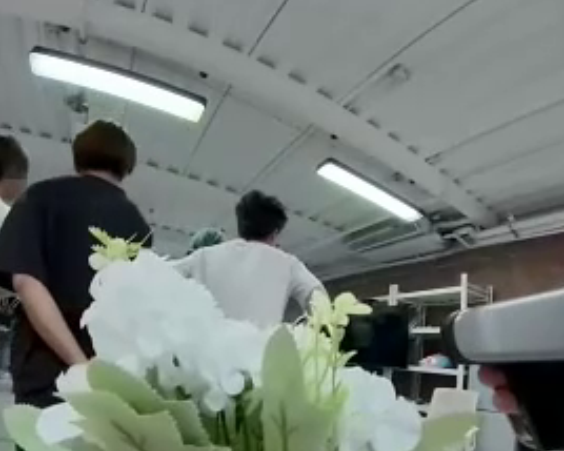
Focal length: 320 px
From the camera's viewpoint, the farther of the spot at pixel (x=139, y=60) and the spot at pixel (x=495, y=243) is the spot at pixel (x=495, y=243).
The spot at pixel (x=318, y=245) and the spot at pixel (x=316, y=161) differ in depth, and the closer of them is the spot at pixel (x=316, y=161).
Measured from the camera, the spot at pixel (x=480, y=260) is 354 centimetres away.
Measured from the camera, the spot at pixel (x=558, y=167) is 231 centimetres away.
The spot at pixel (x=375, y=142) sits 264 centimetres from the camera.
